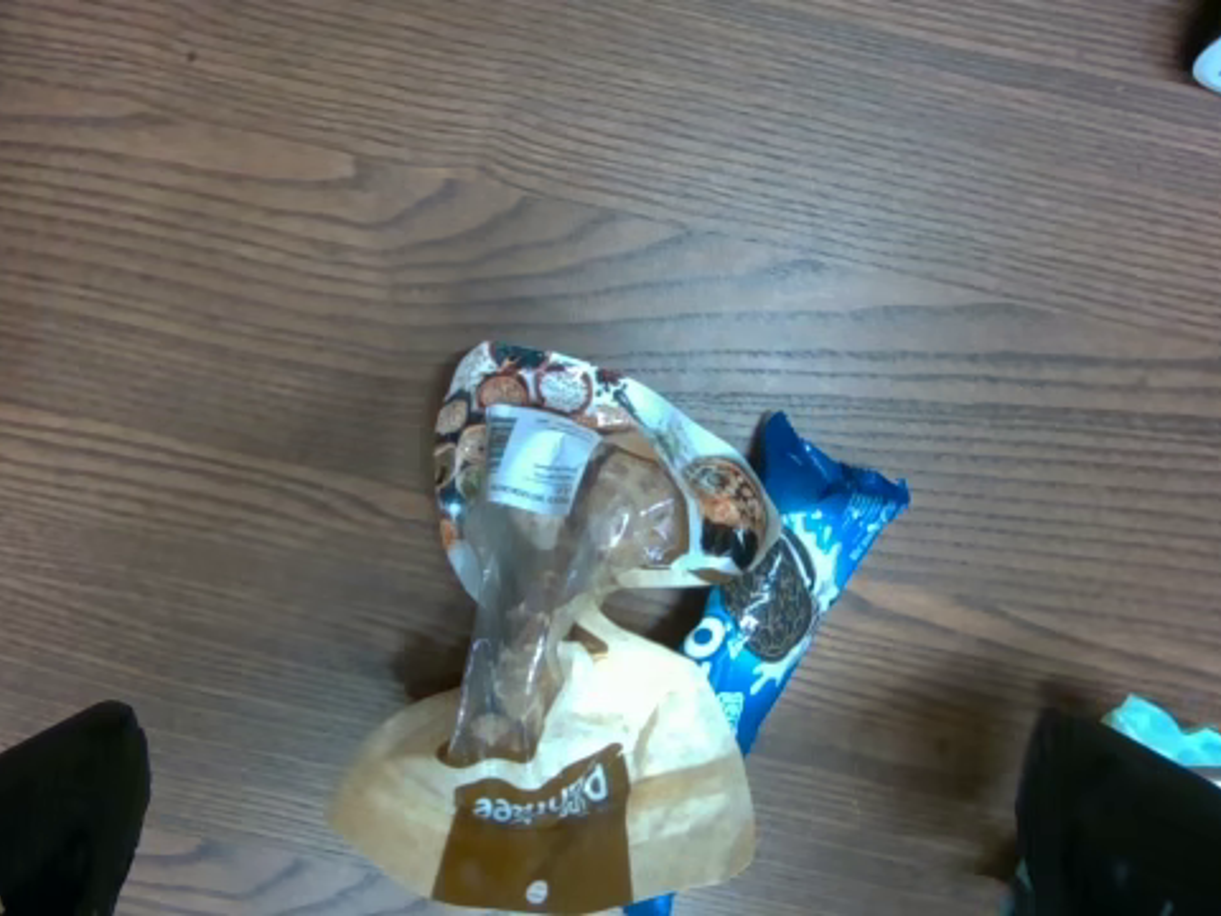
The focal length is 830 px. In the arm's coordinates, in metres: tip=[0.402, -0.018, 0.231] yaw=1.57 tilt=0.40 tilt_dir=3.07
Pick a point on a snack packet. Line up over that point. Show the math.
Snack packet: pixel (543, 797)
Where the gripper would land: (550, 528)
Error right in the picture ≈ -0.001 m
Error up in the picture ≈ -0.096 m
Picture right, in the arm's axes = (cos(yaw), sin(yaw)) = (cos(1.57), sin(1.57)) = (0.001, 1.000)
Picture up, in the arm's axes = (-sin(yaw), cos(yaw)) = (-1.000, 0.001)
Move = error right × picture right + error up × picture up = -0.001 × (0.001, 1.000) + (-0.096) × (-1.000, 0.001) = (0.096, -0.001) m
Goal = tip + move = (0.402, -0.018) + (0.096, -0.001) = (0.498, -0.019) m
Length of the move = √(0.096² + (-0.001)²) = 0.096 m
Already lined up (within 0.02 m)? 0.096 ≥ 0.02, so no
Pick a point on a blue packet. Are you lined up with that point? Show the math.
Blue packet: pixel (840, 499)
Where the gripper would land: (550, 528)
Error right in the picture ≈ 0.105 m
Error up in the picture ≈ 0.009 m
Picture right, in the arm's axes = (cos(yaw), sin(yaw)) = (cos(1.57), sin(1.57)) = (0.001, 1.000)
Picture up, in the arm's axes = (-sin(yaw), cos(yaw)) = (-1.000, 0.001)
Move = error right × picture right + error up × picture up = 0.105 × (0.001, 1.000) + 0.009 × (-1.000, 0.001) = (-0.009, 0.105) m
Goal = tip + move = (0.402, -0.018) + (-0.009, 0.105) = (0.393, 0.087) m
Length of the move = √((-0.009)² + 0.105²) = 0.105 m
Lined up (within 0.02 m)? 0.105 ≥ 0.02, so no
